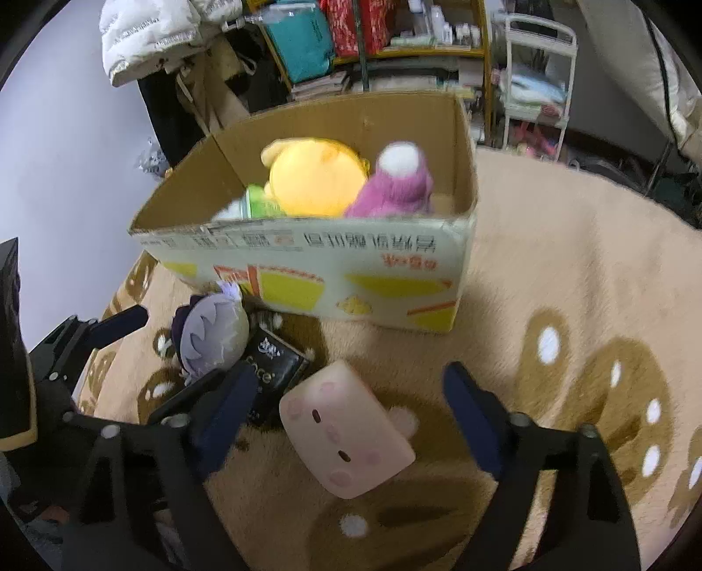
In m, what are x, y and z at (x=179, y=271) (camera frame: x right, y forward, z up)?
(-0.148, 0.202, 0.017)

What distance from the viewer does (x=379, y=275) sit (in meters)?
0.130

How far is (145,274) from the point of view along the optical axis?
1.107ft

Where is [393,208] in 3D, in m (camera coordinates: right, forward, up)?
(0.023, 0.135, 0.043)

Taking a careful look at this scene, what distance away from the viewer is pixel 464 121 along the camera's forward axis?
0.123 metres

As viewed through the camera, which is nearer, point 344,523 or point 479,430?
point 479,430

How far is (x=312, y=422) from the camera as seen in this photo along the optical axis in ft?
0.423

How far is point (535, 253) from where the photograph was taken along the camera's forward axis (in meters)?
0.194

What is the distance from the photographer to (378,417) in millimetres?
126

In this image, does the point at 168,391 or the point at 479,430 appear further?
the point at 168,391

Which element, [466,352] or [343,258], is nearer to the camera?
[343,258]

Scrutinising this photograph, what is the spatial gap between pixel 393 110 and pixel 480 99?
30.99 inches

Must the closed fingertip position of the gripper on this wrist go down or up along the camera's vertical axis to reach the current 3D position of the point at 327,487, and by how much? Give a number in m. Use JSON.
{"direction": "down", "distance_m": 0.068}

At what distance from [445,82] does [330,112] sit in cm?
79.6

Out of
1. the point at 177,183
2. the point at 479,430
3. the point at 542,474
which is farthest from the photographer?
the point at 177,183

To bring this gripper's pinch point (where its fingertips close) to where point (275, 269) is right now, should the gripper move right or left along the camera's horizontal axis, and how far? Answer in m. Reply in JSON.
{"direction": "left", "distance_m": 0.044}

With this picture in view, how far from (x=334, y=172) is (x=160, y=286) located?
0.892 ft

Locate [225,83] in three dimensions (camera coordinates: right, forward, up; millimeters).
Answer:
(-444, 679, 743)

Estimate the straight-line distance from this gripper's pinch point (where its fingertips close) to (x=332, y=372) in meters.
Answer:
0.022

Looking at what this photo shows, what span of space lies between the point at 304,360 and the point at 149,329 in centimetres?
22.7

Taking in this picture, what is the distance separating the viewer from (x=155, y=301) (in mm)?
283

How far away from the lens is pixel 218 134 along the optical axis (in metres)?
0.223

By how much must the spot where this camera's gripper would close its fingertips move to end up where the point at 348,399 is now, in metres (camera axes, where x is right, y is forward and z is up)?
(-0.002, 0.003, -0.019)

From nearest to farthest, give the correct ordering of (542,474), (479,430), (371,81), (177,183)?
1. (479,430)
2. (542,474)
3. (177,183)
4. (371,81)

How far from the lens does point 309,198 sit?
0.669 ft

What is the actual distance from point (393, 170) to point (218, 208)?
21.8 centimetres

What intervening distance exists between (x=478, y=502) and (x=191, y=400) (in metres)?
0.181
